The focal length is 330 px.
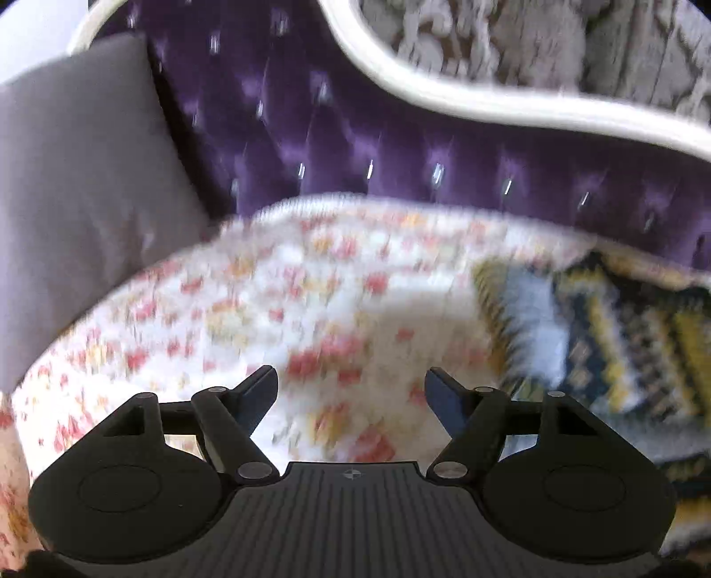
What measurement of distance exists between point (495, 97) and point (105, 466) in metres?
0.457

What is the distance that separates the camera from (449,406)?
4.43 inches

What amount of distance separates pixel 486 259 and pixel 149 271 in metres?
0.364

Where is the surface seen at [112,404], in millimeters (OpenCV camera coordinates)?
(-179, 80, 190)

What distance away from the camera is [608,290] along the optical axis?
0.784 feet

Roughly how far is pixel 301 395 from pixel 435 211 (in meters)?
0.276

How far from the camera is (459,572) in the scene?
0.034 m

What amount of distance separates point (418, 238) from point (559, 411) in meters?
0.274

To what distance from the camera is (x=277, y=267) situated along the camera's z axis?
310 millimetres

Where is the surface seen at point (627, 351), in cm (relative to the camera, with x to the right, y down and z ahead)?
(19.4, 3.8, 17.1)

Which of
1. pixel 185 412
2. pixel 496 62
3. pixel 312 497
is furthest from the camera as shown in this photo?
pixel 496 62

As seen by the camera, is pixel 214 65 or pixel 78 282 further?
pixel 214 65

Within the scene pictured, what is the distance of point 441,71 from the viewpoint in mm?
350

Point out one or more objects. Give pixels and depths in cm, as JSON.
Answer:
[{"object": "grey cushion", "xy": [75, 200], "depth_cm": 24.2}]

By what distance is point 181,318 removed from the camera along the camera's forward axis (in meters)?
0.262

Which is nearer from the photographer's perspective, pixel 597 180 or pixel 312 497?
pixel 312 497

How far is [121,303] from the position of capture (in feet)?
0.934

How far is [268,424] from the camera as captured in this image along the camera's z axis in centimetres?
18.1
